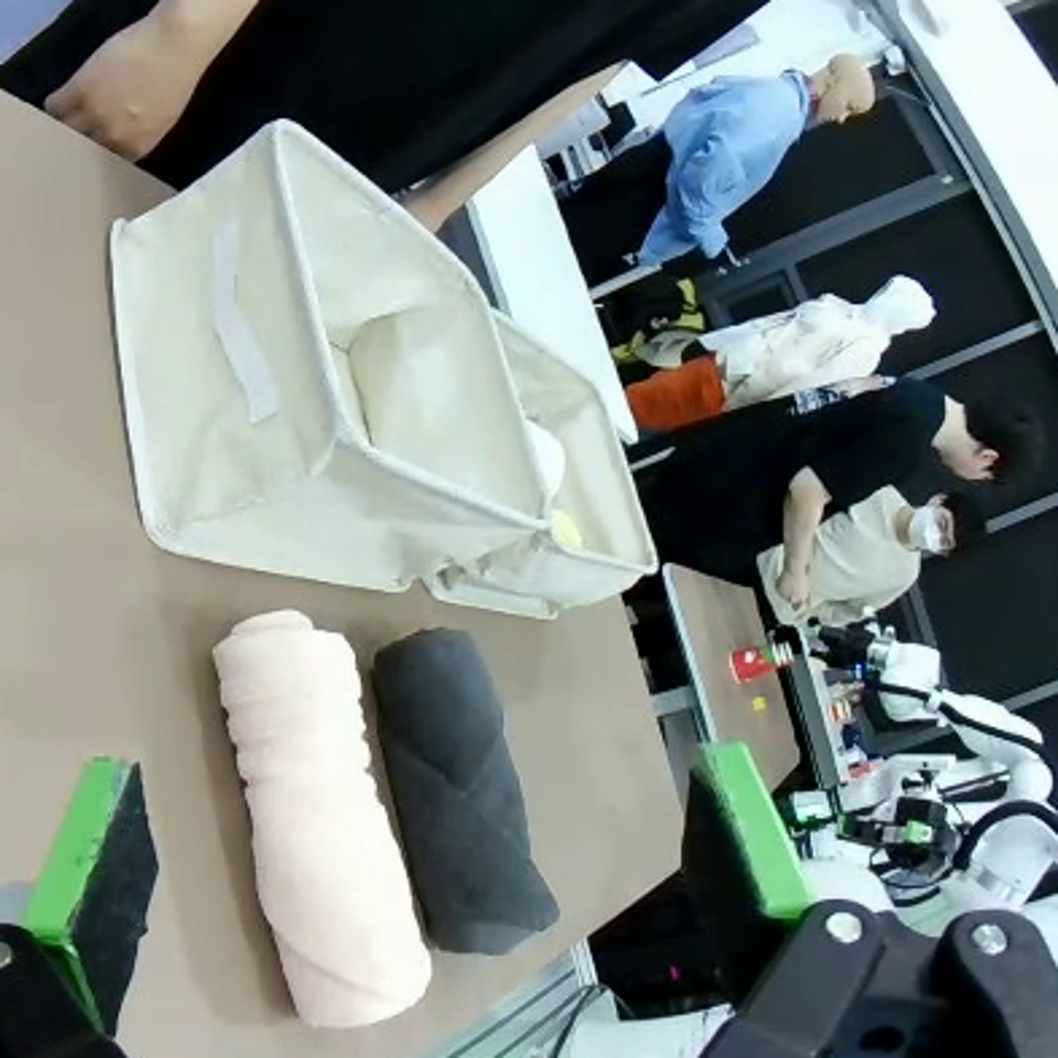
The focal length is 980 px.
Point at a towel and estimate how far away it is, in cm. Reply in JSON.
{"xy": [488, 900], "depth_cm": 55.8}
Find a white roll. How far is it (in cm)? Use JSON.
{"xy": [332, 873], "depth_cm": 44.7}
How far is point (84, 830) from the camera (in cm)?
11.7
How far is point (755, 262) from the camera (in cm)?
409.9
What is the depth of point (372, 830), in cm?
47.5
